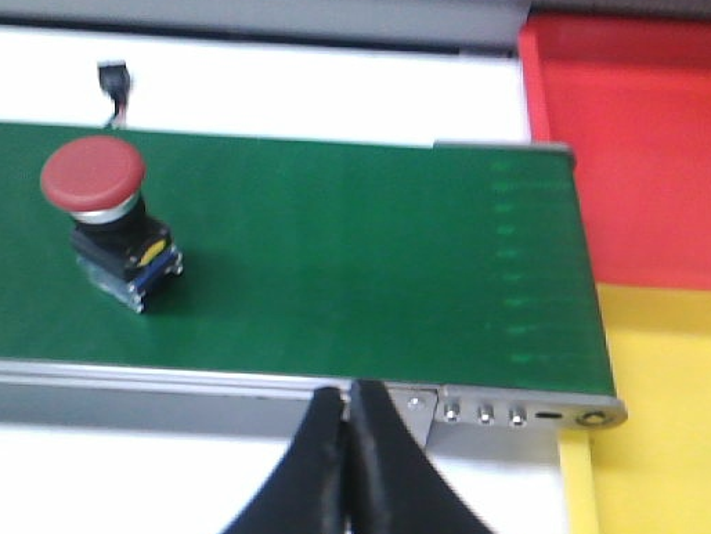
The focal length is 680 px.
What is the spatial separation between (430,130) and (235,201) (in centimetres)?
18.9

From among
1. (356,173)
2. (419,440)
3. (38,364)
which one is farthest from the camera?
(356,173)

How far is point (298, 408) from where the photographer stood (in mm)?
312

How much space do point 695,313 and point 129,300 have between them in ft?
0.97

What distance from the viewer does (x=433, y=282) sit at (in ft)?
1.06

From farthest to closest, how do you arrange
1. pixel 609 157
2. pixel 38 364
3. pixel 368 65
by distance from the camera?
pixel 368 65
pixel 609 157
pixel 38 364

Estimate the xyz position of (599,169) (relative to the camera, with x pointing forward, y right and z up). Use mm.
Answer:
(466, 166, 66)

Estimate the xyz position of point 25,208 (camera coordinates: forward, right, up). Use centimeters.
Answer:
(34.2, -16.6, 3.0)

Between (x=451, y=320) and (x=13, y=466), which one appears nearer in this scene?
(x=451, y=320)

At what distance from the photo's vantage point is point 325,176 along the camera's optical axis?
362 mm

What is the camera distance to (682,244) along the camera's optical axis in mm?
427

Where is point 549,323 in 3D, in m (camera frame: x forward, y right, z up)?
(0.312, 0.088, -0.025)

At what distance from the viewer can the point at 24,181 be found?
0.35 metres

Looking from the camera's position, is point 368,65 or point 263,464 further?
point 368,65

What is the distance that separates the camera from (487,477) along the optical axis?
1.118 ft

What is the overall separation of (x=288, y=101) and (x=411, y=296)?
0.785ft

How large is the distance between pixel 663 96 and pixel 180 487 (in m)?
0.43

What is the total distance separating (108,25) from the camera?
1.793 feet

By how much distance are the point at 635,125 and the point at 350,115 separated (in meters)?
0.20

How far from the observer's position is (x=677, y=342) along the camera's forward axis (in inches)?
15.16

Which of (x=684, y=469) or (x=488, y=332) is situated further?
(x=684, y=469)

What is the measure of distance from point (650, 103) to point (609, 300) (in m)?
0.21

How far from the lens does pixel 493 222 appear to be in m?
0.35
